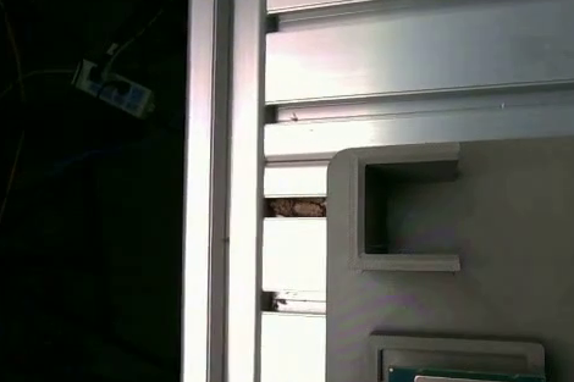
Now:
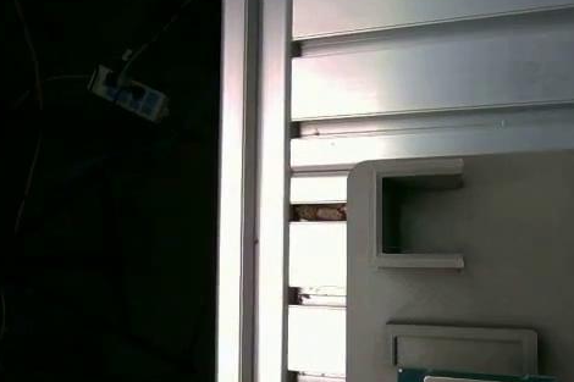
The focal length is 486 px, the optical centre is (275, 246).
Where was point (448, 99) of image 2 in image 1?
[442, 78]
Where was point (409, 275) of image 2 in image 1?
[397, 278]
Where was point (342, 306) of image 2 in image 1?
[322, 314]
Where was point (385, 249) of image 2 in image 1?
[368, 249]
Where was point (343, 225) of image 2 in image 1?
[323, 221]
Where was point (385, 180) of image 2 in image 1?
[368, 168]
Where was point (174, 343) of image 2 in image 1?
[159, 345]
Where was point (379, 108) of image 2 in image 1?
[364, 89]
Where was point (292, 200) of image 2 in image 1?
[266, 194]
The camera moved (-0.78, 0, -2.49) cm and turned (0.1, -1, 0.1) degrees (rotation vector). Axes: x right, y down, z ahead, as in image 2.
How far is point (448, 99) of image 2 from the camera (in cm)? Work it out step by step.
Match in image 1: (442, 78)
Lens distortion: small
Without the rotation = (442, 78) rotated by (-0.1, 1, -0.1) degrees = (451, 78)
Parallax in y = 78 − 99 = -21 px
Pixels from centre = 78 − 246 = -168 px
Depth = (focal length × move down − pixels from centre × move ahead) / parallax = (486 × 0 − (-168) × (-2.49)) / (-21) = (0 − 418.32) / (-21) = -418.32 / (-21) = 19.9 cm
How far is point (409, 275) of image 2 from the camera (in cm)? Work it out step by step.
Match in image 1: (397, 278)
Lens distortion: small
Without the rotation = (397, 278) rotated by (-0.1, 1, -0.1) degrees = (406, 279)
Parallax in y = 279 − 275 = 4 px, too small to triangulate
Depth ≈ 20.0 cm
